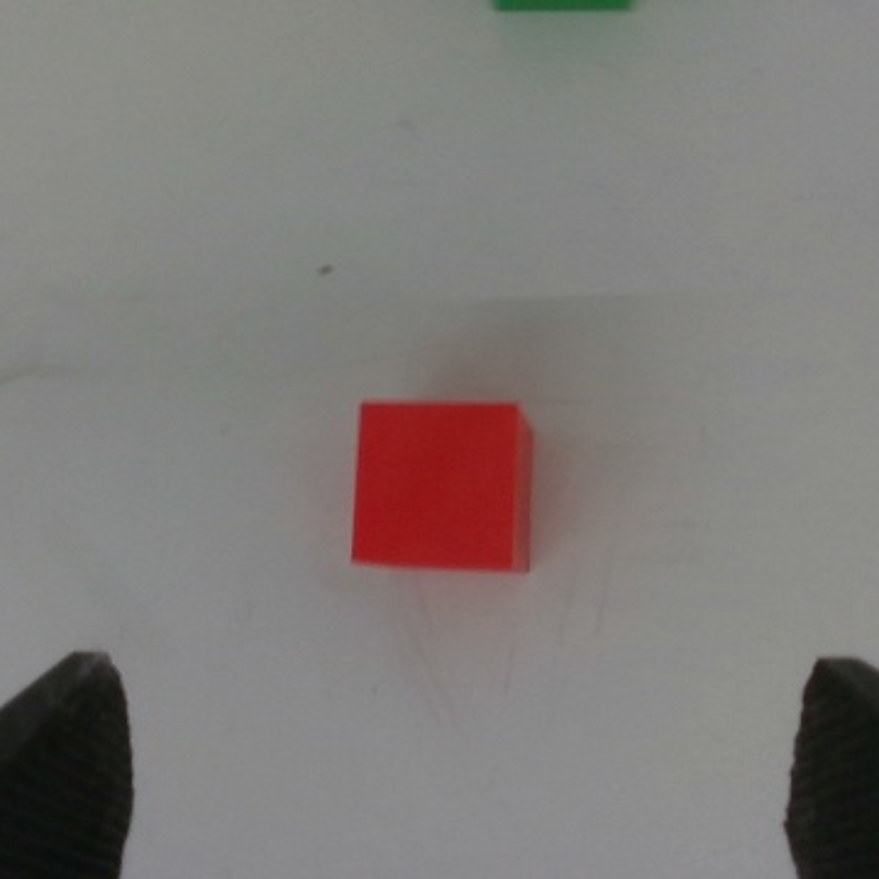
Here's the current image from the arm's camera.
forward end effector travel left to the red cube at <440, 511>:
203 mm
